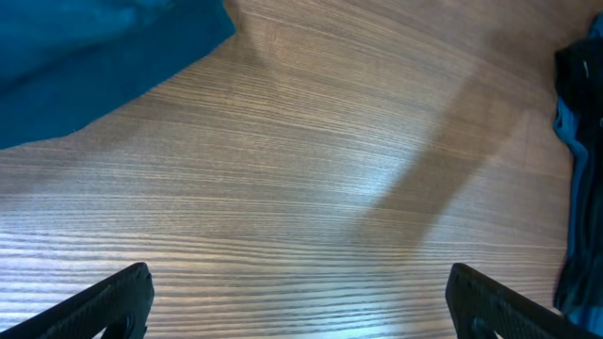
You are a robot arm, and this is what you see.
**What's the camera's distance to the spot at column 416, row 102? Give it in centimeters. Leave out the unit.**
39.2

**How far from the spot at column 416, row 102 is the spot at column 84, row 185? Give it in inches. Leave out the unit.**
14.5

